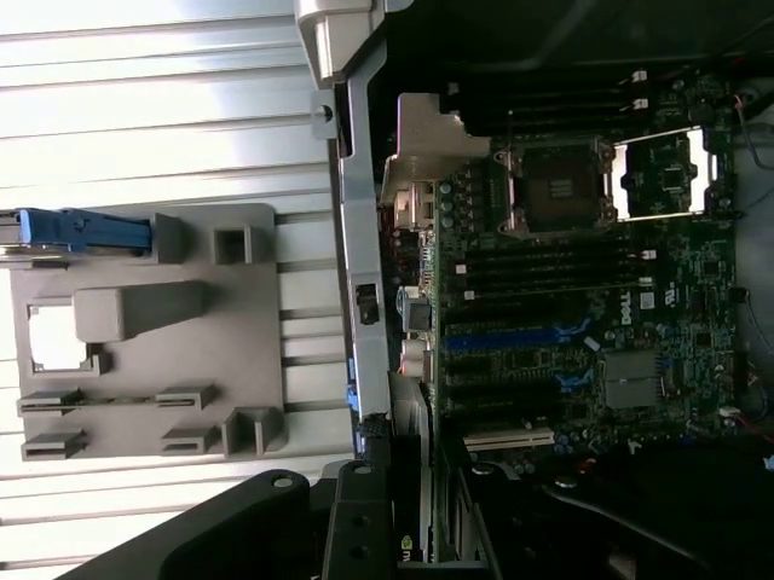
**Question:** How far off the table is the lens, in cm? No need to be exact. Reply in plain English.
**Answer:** It's 40cm up.

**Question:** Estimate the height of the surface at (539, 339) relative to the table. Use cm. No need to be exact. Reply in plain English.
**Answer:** Its height is 2cm.

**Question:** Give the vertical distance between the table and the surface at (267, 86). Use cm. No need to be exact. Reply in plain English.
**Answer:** Its height is 0cm.

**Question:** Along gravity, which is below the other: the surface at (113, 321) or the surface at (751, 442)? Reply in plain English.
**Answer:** The surface at (751, 442) is lower.

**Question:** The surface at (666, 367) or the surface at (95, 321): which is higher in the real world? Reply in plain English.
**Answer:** It's the surface at (95, 321).

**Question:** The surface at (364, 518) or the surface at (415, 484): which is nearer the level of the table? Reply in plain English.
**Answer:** It's the surface at (415, 484).

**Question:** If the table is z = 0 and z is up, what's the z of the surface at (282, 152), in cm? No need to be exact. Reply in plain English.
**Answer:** Its height is 0cm.

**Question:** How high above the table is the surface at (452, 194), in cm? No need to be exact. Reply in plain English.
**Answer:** It's 2cm up.

